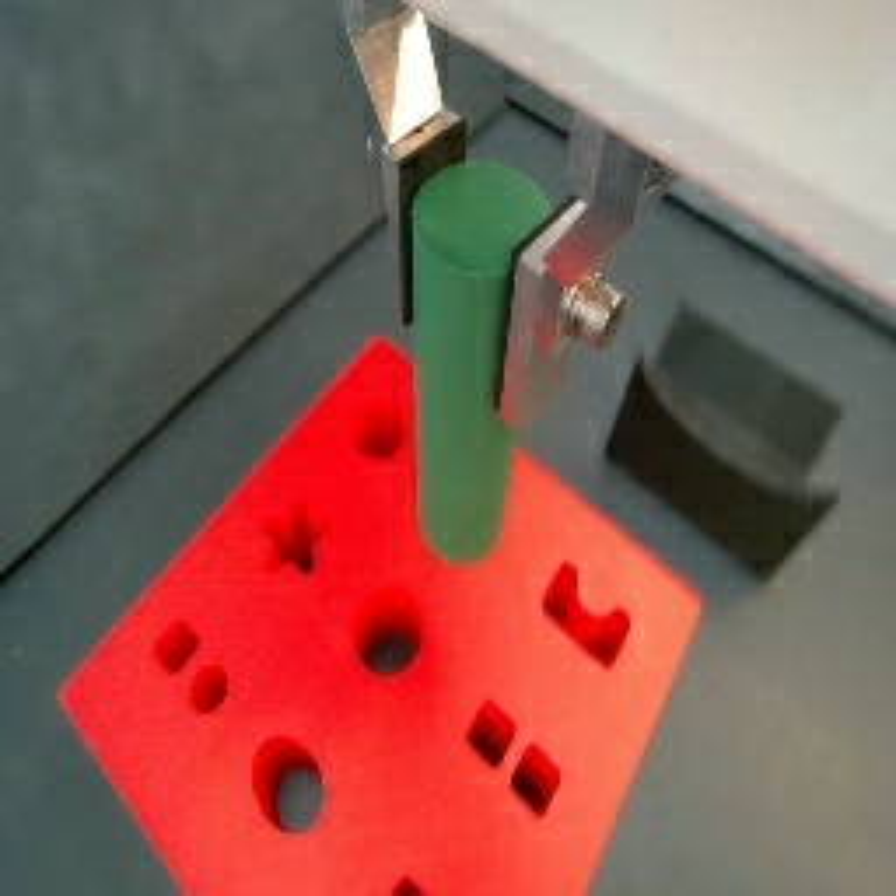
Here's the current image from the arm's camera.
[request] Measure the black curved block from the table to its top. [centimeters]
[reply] 6.5 centimetres.
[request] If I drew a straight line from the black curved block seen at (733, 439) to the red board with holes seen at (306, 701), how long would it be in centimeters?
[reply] 31.4 centimetres.
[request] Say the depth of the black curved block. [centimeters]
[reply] 38.5 centimetres.
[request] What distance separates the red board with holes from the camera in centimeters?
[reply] 25.9 centimetres.
